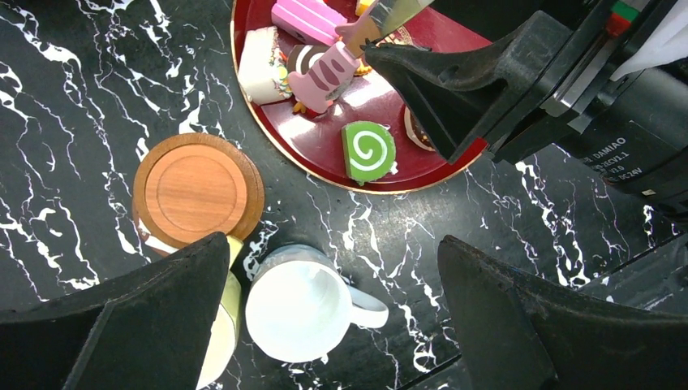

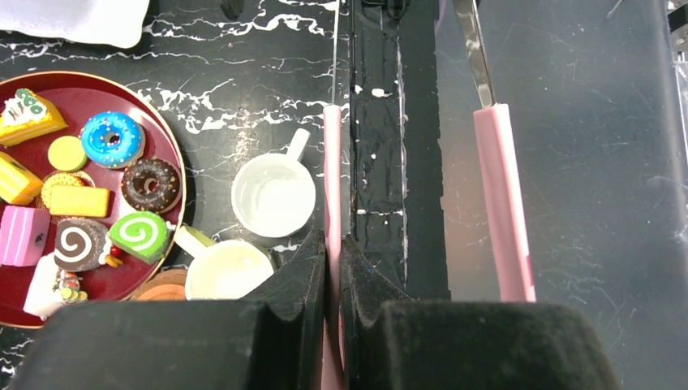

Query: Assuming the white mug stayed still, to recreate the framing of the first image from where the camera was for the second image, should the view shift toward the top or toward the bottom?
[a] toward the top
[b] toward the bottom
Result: [a] toward the top
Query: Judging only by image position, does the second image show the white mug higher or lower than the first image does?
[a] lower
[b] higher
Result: [b] higher
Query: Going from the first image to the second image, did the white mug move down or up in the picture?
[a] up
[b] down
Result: [a] up
